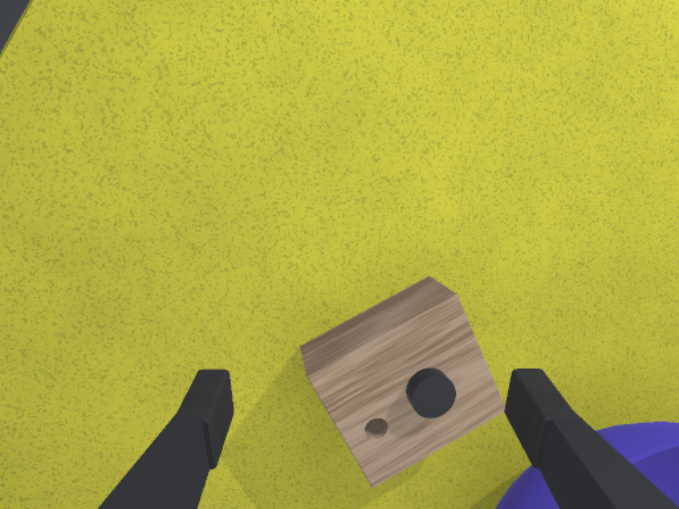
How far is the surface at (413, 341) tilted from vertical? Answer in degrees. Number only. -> 90
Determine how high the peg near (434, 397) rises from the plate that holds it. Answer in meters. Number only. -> 0.007
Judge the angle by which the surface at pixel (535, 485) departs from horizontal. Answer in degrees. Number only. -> 61
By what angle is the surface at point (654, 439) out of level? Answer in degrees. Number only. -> 73
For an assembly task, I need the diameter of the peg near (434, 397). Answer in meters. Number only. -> 0.019
